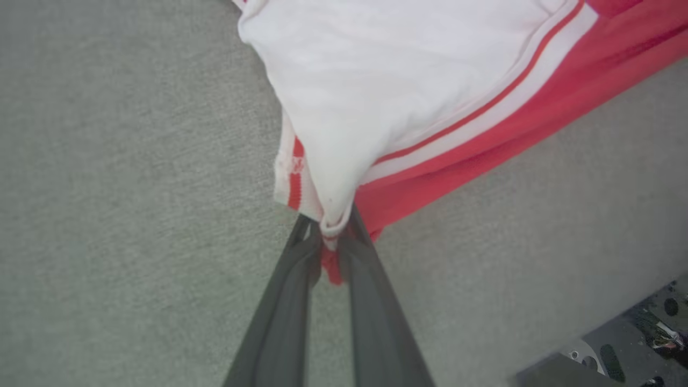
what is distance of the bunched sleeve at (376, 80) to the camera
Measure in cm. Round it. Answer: 14
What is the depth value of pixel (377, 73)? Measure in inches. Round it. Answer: 5
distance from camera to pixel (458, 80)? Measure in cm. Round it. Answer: 14
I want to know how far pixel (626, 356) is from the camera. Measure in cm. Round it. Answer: 37
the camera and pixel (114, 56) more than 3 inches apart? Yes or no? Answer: Yes
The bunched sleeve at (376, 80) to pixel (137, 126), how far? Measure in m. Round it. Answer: 0.13
